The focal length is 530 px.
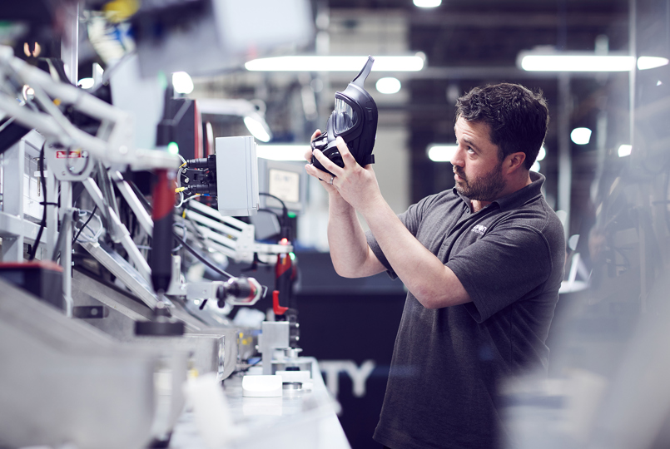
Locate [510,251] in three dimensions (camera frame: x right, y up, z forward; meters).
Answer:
(0.42, -0.06, 1.26)

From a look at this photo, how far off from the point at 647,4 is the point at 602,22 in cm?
648

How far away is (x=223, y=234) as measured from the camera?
1865 mm

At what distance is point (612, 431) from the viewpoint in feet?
3.41

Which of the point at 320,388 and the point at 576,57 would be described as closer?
the point at 320,388

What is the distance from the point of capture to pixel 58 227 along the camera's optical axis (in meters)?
1.08

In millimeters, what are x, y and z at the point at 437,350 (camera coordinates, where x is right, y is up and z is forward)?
(263, -324, 1363)

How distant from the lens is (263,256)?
5.89 feet

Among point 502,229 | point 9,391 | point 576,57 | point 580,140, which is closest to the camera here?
point 9,391

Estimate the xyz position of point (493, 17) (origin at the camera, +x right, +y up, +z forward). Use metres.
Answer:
(2.40, 3.13, 8.02)

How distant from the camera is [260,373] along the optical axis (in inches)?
63.2

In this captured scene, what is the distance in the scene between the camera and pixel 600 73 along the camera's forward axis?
732 centimetres

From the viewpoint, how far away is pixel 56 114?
2.31 feet

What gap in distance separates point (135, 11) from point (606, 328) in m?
2.27

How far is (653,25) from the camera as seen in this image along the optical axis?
2.44m

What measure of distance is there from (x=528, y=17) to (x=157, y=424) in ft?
28.5

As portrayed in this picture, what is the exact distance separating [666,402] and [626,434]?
10 cm

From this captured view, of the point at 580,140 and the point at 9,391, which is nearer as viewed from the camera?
the point at 9,391

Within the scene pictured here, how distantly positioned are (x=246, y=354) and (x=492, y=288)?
2.65 feet

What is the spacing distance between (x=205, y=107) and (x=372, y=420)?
1854mm

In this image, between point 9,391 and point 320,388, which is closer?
point 9,391

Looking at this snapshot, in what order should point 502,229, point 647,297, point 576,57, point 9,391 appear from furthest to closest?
point 576,57
point 647,297
point 502,229
point 9,391

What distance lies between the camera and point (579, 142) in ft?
24.5
